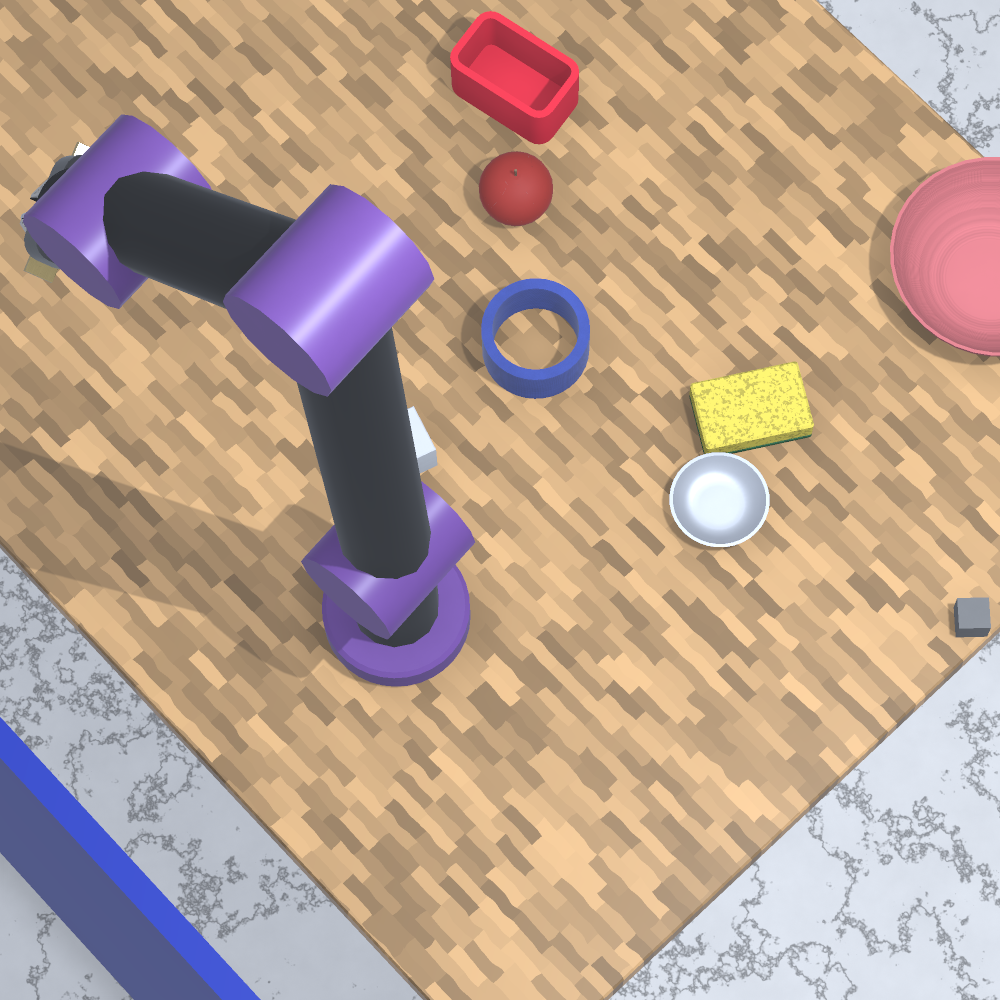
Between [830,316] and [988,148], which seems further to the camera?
[988,148]

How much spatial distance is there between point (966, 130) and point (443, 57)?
94.9 cm

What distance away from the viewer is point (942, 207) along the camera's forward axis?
3133mm

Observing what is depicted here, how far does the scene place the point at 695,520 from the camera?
10.056ft

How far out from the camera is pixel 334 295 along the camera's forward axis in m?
2.316

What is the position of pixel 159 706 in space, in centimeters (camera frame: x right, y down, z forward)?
(-29.3, 17.8, 302.2)

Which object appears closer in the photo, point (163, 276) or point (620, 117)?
point (163, 276)

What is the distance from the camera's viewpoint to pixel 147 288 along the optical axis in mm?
3144

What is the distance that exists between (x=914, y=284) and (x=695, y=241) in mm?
200

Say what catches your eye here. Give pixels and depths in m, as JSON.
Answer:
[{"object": "sponge", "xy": [751, 409], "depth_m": 3.071}]

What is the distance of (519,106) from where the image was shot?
3133 mm

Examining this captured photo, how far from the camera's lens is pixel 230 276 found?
7.855 feet

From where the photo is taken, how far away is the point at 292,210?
3.167m

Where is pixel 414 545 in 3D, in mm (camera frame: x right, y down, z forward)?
(-68, 36, 2778)

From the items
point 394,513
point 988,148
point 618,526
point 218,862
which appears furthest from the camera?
point 988,148

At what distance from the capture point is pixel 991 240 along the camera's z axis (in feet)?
10.319

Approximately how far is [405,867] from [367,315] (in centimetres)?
77.8

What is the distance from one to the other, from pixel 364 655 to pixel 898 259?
23.18 inches
